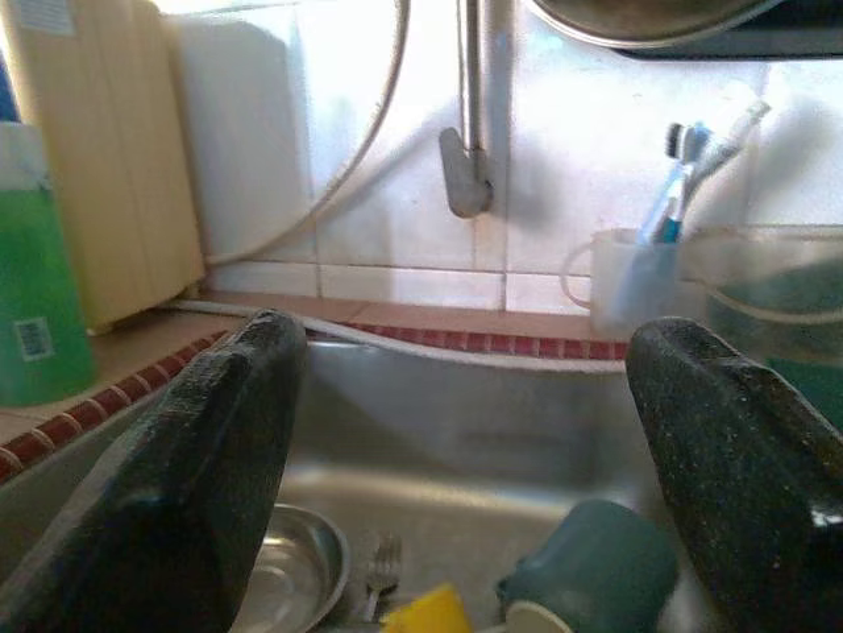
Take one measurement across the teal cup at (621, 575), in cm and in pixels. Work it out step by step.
Actual size ≈ 8.5 cm
Edges: (536, 552), (673, 589)
Size in pixels = √((673 - 536)² + (589 - 552)²) = 142 px
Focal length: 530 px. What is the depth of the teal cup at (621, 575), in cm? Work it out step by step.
Depth = focal length · actual size / size in pixels = 530 · 8.5 / 142 = 31.7 cm
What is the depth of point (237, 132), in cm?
51.6
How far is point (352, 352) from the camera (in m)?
0.452
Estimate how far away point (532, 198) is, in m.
0.463
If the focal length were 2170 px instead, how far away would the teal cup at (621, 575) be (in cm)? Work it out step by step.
Depth = focal length · actual size / size in pixels = 2170 · 8.5 / 142 = 129.9 cm
